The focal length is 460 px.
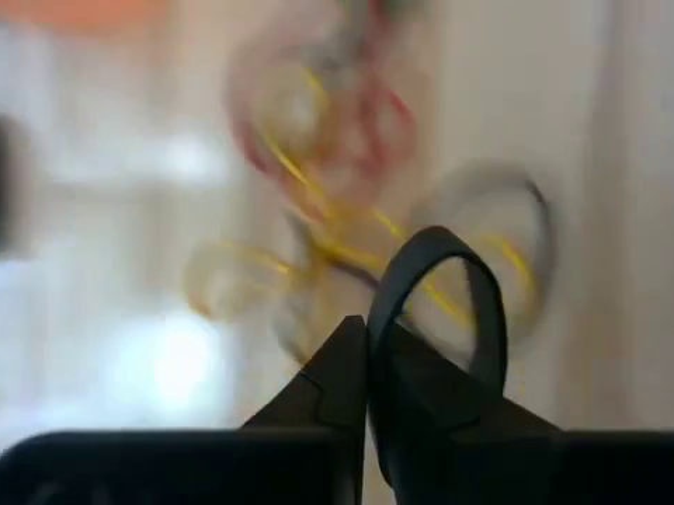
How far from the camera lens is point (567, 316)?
0.124m

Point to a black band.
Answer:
(443, 300)

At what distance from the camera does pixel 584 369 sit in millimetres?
122

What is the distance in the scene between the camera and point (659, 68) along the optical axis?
111mm

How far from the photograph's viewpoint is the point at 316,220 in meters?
0.171

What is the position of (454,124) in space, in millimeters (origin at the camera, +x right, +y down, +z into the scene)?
(36, -39, 140)

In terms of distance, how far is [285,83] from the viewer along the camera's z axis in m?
0.178

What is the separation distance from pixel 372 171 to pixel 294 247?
0.146 feet

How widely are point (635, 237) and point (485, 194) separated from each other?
4.0 cm

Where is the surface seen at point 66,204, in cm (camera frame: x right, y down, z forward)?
(-17.4, -3.1, 28.6)

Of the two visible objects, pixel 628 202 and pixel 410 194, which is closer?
pixel 628 202

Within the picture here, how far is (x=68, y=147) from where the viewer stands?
0.282 m

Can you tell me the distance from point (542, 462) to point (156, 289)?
0.225m

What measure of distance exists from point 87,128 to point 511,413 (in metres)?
0.285

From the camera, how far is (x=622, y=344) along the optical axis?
11.7cm

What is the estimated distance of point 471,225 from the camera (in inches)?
5.45

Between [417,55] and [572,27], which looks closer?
[572,27]

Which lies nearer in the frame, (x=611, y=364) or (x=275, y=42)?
(x=611, y=364)
